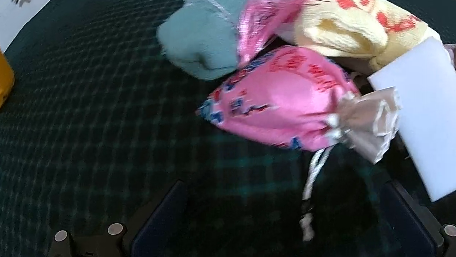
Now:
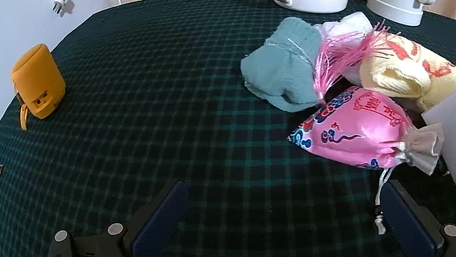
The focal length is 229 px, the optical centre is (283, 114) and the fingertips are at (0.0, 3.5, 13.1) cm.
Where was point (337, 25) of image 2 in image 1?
out of view
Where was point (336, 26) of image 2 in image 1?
out of view
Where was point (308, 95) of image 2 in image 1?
[225, 58]
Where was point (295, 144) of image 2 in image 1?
[204, 119]
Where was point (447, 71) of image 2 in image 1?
[410, 25]
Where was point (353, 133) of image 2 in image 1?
[263, 102]
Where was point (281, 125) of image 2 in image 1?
[195, 97]
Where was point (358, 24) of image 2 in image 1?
out of view
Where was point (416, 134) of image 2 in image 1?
[354, 104]
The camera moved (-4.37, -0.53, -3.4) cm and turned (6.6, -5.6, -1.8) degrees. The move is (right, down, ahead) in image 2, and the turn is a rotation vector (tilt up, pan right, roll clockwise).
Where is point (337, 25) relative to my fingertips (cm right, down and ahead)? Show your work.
Same point in image 1: out of view, so can't triangulate
Estimated depth ~ 23.6 cm
Right of the camera ~ 6.0 cm
Down from the camera ~ -9.8 cm
From the fingertips = (right, down, depth) - fingertips = (6.0, -9.8, 23.6) - (0.0, 3.5, 13.1) = (6.0, -13.3, 10.5) cm
Between the fingers? no
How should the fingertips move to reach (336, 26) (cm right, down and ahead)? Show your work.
Same point in image 1: out of view, so can't triangulate
Estimated depth ~ 23.6 cm
Right of the camera ~ 5.9 cm
Down from the camera ~ -9.7 cm
From the fingertips = (right, down, depth) - fingertips = (5.9, -9.7, 23.6) - (0.0, 3.5, 13.1) = (5.9, -13.2, 10.5) cm
Between the fingers? no
